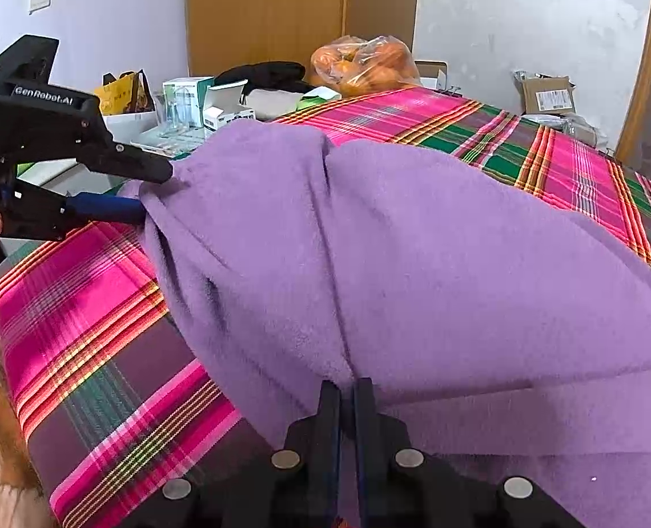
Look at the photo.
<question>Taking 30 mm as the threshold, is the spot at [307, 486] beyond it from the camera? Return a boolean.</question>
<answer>true</answer>
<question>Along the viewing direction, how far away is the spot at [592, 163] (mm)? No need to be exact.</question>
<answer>approx. 397 mm</answer>
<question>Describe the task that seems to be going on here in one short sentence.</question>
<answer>Grippers are handling a soft cloth on a table, perhaps to fold it or spread it out.</answer>
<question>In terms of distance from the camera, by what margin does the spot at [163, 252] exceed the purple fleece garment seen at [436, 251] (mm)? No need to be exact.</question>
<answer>approx. 36 mm</answer>
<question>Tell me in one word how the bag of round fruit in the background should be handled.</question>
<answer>Gently</answer>
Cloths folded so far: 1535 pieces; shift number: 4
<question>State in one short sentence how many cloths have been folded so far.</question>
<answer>So far, 1535 pieces have been folded.</answer>
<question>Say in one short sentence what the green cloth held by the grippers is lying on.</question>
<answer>The cloth held by the grippers is purple, not green, and it is lying on a colourful plaid tablecloth.</answer>
